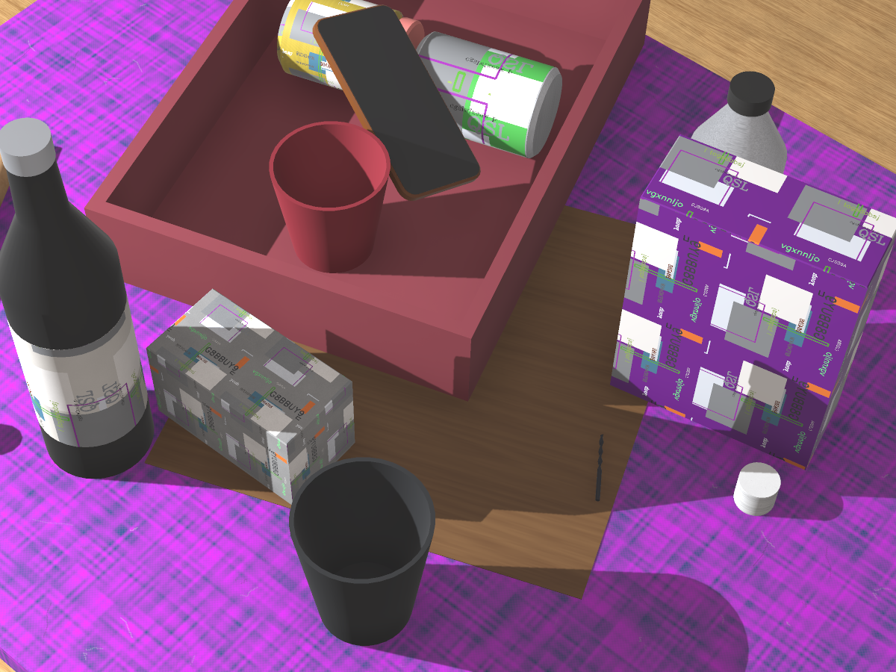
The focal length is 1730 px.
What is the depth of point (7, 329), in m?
1.269
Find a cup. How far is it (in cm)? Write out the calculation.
Location: (361, 542)
Edge pixels: (304, 572), (435, 524)
Apparent span = sqrt((435 - 304)^2 + (572 - 524)^2) = 140 px
Physical span: about 8.5 cm
Depth = focal length * physical span / apparent span = 1730 * 8.5 / 140 = 105.0 cm
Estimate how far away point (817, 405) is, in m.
1.147
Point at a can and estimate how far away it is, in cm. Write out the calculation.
Location: (493, 92)
Edge pixels: (433, 80), (555, 116)
Apparent span = sqrt((555 - 433)^2 + (116 - 80)^2) = 127 px
Physical span: about 10.2 cm
Depth = focal length * physical span / apparent span = 1730 * 10.2 / 127 = 138.9 cm
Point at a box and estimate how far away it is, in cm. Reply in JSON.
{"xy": [747, 298], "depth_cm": 110.4}
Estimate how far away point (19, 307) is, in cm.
104.7
